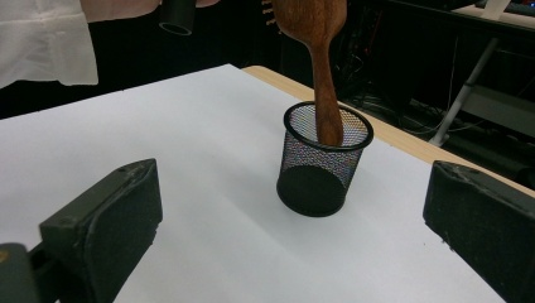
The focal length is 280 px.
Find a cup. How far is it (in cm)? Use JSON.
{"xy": [318, 166], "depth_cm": 25.8}
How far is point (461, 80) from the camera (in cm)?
157.0
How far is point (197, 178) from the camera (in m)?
0.334
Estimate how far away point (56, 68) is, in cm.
15.7
